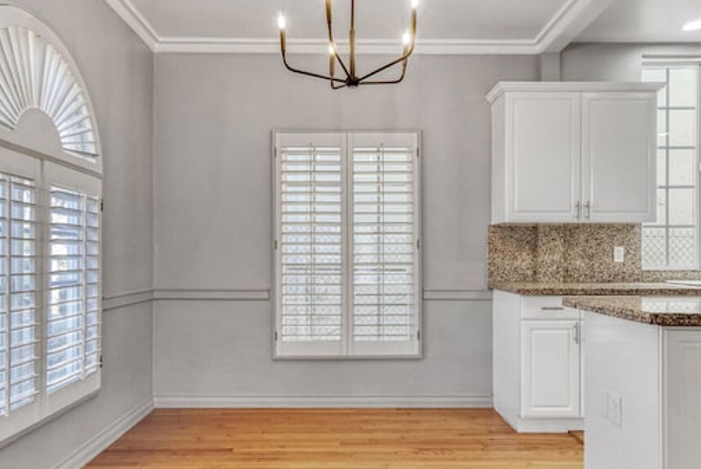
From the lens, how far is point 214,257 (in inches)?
174

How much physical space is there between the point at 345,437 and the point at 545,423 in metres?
1.30

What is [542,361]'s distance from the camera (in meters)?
3.71

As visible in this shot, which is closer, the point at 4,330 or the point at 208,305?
the point at 4,330

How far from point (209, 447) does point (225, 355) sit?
1014mm

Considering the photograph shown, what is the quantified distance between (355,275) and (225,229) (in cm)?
104

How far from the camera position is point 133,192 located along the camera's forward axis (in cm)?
402

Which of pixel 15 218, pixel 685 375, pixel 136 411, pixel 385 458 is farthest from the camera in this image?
pixel 136 411

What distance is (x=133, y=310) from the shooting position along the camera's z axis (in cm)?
401

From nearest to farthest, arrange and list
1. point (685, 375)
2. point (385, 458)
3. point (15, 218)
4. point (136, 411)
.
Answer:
point (685, 375), point (15, 218), point (385, 458), point (136, 411)

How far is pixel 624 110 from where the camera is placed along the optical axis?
4058 mm

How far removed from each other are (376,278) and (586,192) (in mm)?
1600

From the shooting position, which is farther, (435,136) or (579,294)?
(435,136)

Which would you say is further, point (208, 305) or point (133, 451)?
point (208, 305)

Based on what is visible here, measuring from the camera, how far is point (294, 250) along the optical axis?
4.34m

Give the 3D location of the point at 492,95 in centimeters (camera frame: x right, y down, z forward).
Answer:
(104, -101, 429)

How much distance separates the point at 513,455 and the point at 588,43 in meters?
3.06

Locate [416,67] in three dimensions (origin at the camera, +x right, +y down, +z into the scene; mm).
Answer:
(499, -1262, 4473)

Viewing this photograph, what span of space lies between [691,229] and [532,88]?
5.55 ft

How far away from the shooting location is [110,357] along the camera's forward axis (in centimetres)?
362

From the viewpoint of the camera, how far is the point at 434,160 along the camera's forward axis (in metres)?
4.43

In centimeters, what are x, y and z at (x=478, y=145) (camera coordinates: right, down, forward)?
(97, -68, 444)

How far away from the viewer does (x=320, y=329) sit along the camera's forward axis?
14.2 ft
